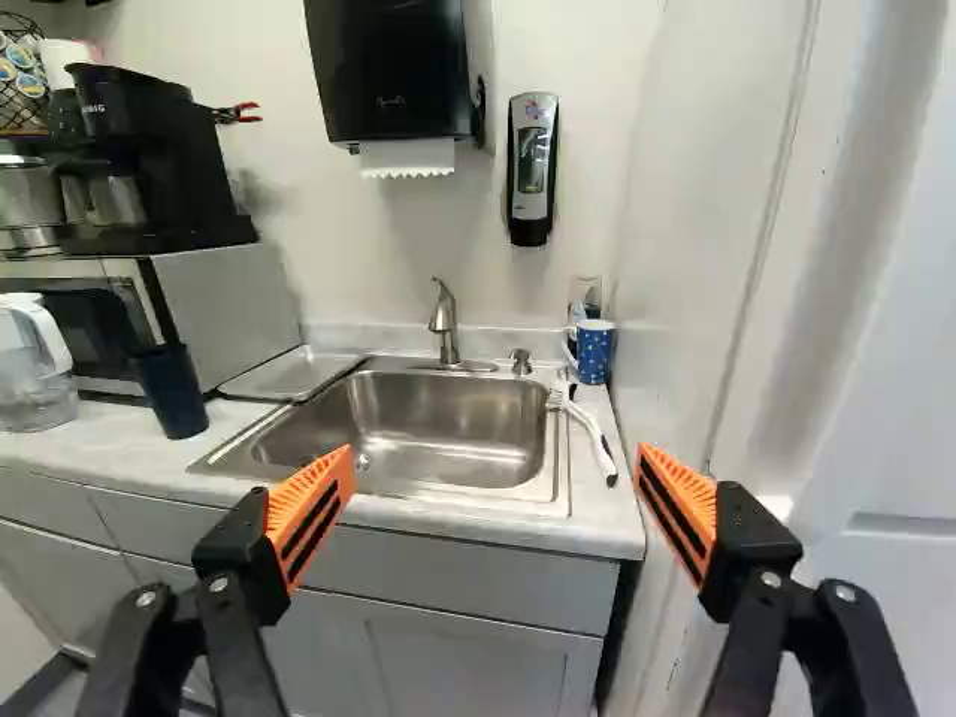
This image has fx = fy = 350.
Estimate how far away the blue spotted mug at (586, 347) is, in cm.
81.1
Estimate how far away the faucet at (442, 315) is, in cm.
96.3
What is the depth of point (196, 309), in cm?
73.6
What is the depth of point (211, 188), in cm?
78.1
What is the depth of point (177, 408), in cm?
63.1
